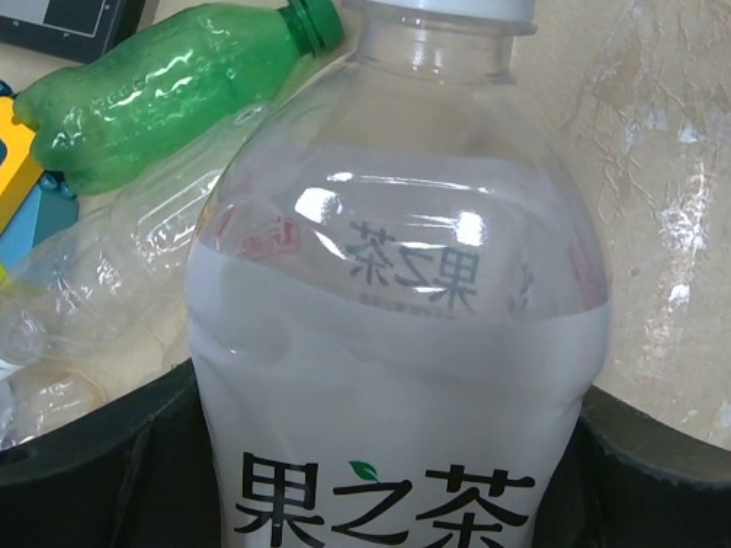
Q: hey, quick one: which side does the bottle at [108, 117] need to scoot toward to be centred horizontally in the picture?
A: right
Q: Is the bottle too wide to grasp if the fingers open to 2.8 centimeters?
A: yes
